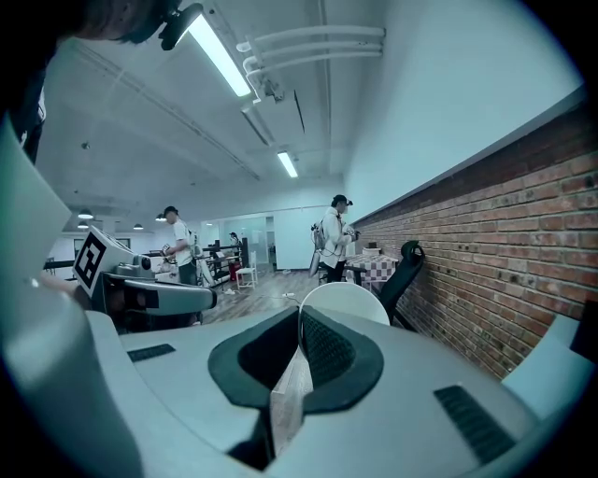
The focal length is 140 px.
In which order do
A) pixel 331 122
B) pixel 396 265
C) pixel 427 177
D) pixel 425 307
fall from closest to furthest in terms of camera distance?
1. pixel 427 177
2. pixel 425 307
3. pixel 396 265
4. pixel 331 122

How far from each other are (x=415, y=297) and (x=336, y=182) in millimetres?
3994

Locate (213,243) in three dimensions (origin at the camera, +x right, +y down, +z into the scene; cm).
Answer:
(-343.2, 23.1, 497.9)

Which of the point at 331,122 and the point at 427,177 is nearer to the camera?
the point at 427,177

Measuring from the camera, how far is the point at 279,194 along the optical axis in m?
4.626

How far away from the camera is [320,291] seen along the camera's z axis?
124 millimetres

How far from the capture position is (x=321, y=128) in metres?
2.348

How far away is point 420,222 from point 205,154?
4452 millimetres

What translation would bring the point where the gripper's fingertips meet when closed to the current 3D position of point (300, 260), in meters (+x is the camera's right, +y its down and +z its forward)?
(-0.024, 0.698, 4.488)

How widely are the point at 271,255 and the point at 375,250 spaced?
373.6 cm

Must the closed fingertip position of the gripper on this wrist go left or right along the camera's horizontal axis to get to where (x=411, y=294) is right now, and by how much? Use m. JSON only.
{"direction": "right", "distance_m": 1.173}

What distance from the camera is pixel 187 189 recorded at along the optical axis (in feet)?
14.631

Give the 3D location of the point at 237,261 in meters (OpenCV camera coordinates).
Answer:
(-1.882, 0.730, 3.927)

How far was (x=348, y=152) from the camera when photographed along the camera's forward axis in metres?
3.023

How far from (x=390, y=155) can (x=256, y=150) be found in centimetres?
310.8

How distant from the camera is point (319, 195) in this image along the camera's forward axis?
174.67 inches

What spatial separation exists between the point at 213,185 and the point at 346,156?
15.733 ft

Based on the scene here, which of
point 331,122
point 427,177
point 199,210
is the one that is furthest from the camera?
point 199,210

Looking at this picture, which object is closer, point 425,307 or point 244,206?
point 425,307

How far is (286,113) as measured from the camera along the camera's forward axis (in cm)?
155.6

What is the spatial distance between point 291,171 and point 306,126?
130.9cm

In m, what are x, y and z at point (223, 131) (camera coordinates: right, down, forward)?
(-1.583, -2.171, 2.255)

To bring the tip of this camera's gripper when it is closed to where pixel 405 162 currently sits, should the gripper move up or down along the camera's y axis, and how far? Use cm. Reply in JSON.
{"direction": "up", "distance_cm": 69.5}

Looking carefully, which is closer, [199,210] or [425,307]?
[425,307]

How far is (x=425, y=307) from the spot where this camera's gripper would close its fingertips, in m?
1.528

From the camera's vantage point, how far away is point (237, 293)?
9.119ft

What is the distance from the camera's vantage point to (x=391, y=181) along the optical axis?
4.215ft
